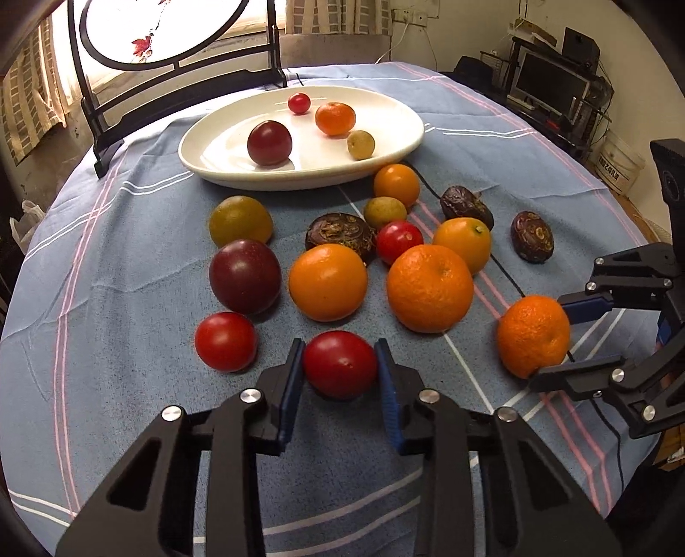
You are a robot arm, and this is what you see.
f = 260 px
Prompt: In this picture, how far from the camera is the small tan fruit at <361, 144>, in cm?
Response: About 21 centimeters

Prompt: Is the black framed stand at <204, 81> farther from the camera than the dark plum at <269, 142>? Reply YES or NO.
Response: YES

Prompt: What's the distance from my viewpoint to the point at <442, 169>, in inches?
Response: About 9 inches

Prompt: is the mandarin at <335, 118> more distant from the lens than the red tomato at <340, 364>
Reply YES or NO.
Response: YES

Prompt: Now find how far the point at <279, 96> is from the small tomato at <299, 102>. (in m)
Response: About 0.05 meters

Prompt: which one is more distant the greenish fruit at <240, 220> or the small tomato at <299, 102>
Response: The small tomato

